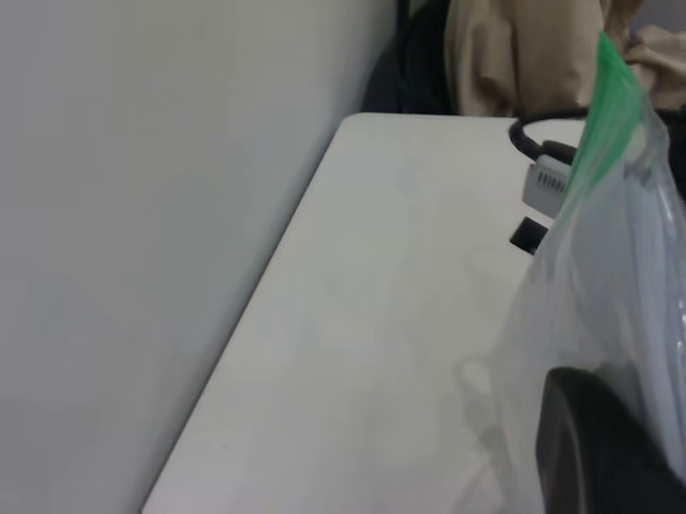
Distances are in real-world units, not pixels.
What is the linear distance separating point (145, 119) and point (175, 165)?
45mm

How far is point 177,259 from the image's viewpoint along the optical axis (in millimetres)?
454

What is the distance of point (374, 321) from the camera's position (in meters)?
0.528

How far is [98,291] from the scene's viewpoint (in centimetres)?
37.0

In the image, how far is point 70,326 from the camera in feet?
1.151

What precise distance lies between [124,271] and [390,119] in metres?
0.491

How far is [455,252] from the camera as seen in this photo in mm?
587

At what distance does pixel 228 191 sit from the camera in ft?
1.706

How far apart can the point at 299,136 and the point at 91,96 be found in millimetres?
336

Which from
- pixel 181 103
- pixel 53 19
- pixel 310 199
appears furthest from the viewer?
pixel 310 199

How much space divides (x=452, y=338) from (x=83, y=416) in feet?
0.876

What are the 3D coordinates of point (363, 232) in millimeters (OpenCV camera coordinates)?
(13, -30, 619)

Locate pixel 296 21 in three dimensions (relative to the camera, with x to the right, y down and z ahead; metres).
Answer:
(-0.050, -0.226, 0.613)

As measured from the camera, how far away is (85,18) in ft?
1.087

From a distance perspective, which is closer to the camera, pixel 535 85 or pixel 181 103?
pixel 181 103

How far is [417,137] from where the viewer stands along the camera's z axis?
76.8 centimetres

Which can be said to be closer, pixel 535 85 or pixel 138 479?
pixel 138 479

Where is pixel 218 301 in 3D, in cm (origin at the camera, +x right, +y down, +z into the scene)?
(-10.6, 2.9, 52.5)

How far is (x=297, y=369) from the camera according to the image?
0.495m

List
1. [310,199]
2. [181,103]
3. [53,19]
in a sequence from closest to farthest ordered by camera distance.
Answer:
[53,19]
[181,103]
[310,199]

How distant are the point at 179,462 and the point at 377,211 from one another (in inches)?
12.21

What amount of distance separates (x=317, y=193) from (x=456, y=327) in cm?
23.6

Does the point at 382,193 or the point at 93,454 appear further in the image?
the point at 382,193
